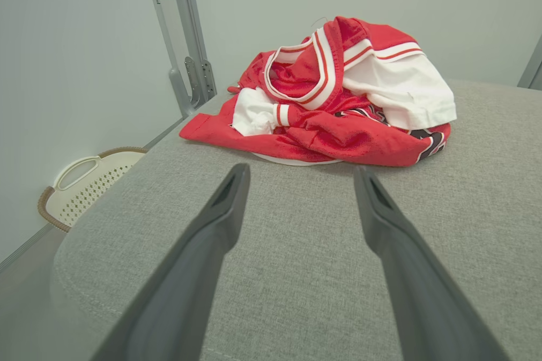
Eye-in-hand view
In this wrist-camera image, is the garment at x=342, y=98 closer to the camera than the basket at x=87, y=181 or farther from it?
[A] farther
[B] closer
[B]
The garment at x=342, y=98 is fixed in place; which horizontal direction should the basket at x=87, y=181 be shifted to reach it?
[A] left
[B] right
[B]
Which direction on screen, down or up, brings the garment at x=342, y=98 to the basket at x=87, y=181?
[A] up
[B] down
[B]
